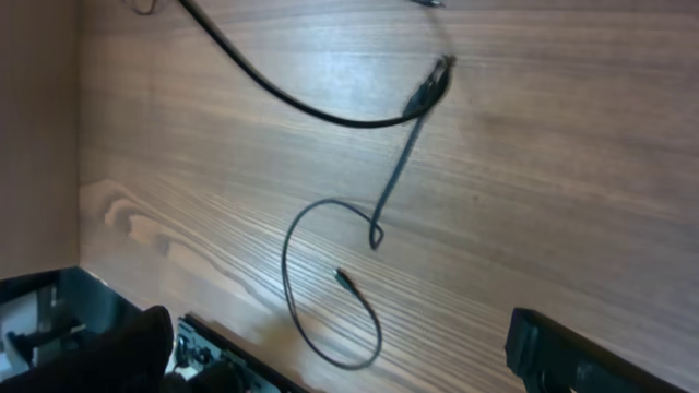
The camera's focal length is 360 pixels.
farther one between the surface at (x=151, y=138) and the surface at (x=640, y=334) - the surface at (x=151, y=138)
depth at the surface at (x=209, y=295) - 59 centimetres
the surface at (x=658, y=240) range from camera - 29 centimetres
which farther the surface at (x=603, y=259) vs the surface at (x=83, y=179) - the surface at (x=83, y=179)
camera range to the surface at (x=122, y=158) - 67 centimetres
